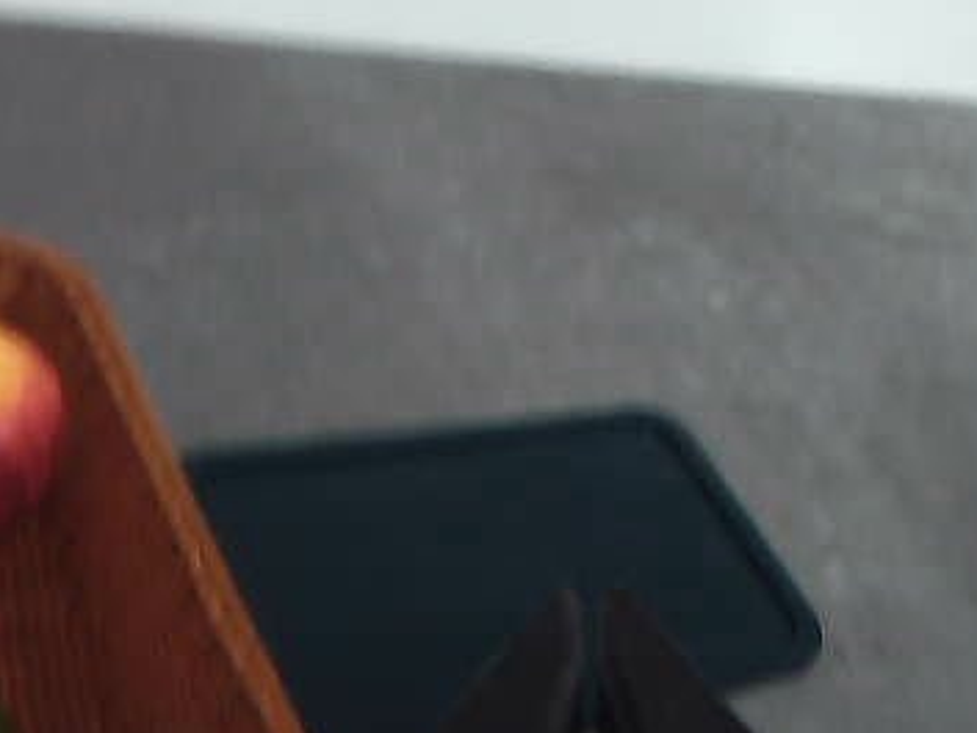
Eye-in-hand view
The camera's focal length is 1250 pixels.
Operator: Tell me whether the woven wicker basket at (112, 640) is above or below the gripper axis in the wrist view, and how far.
(1) 18 cm up
(2) 18 cm down
Robot: (2) 18 cm down
Operator: How far is the woven wicker basket in front of your fingers, counting only the direction they point?
(1) 36 cm
(2) 52 cm
(3) 25 cm
(4) 74 cm
Robot: (3) 25 cm
Operator: Camera view: the woven wicker basket left or right of the gripper?
(1) left
(2) right
Robot: (1) left
